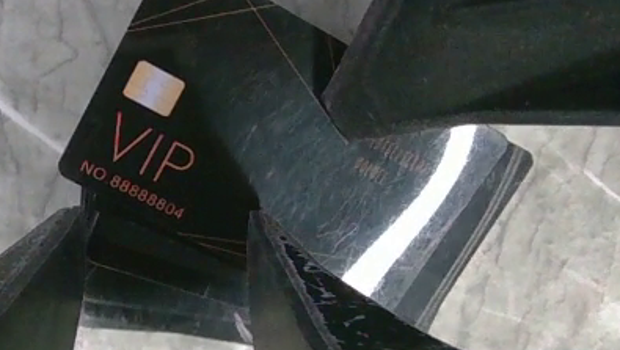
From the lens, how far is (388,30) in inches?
4.92

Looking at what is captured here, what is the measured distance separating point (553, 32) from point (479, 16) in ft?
0.039

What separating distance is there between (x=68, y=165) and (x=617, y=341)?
6.10 inches

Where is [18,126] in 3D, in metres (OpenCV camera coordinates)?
(-0.067, -0.011, 0.146)

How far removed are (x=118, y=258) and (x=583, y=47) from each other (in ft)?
0.340

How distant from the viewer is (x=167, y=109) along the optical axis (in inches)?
5.75

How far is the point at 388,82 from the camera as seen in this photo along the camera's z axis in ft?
0.438

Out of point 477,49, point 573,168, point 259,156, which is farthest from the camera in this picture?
point 573,168

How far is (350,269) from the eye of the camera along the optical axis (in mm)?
168

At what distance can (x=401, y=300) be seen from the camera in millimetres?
176

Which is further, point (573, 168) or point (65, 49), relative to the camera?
point (573, 168)

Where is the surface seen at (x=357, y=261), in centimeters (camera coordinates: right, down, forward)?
(1.0, 2.1, 16.7)

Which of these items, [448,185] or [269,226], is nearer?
[269,226]

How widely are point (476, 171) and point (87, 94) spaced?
3.71 inches

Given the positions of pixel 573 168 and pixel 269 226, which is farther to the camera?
pixel 573 168

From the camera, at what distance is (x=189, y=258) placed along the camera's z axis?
0.158 metres

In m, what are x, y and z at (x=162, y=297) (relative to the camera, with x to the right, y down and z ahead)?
(-0.036, 0.029, 0.161)

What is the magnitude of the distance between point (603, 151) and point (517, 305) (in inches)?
1.78

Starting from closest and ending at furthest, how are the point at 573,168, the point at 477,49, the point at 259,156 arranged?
the point at 477,49 < the point at 259,156 < the point at 573,168

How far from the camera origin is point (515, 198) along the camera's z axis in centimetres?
18.3

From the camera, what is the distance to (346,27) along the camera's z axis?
159mm

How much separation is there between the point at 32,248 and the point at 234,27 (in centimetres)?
6.5

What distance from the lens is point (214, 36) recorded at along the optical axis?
5.71 inches
